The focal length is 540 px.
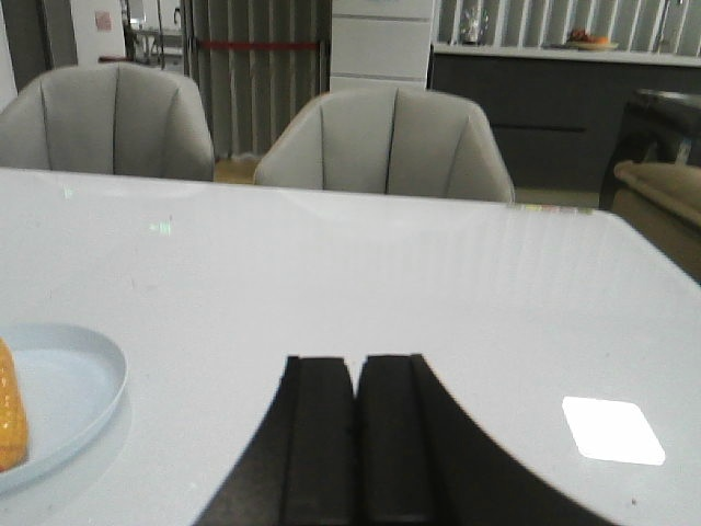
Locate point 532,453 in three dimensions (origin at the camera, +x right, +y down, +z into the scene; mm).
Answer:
(126, 138, 370)

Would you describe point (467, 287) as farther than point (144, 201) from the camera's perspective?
No

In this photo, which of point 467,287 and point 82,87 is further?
point 82,87

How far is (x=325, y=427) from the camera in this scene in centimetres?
9.1

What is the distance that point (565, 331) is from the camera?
0.522 metres

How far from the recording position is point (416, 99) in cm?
105.6

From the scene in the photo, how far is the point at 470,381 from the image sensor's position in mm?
439

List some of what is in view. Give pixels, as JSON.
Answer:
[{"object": "corn", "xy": [10, 411]}]

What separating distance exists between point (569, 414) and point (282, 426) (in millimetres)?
376

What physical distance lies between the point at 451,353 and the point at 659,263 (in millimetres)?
385

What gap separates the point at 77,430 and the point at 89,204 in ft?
1.651

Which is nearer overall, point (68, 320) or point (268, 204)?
point (68, 320)

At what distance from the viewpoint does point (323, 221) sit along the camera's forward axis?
0.773 meters

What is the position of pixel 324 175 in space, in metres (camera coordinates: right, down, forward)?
(-0.044, -0.146, 1.058)

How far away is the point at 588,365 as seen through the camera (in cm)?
47.0

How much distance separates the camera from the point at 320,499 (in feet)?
0.247

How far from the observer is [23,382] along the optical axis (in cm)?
41.1

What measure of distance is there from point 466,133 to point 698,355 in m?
0.619
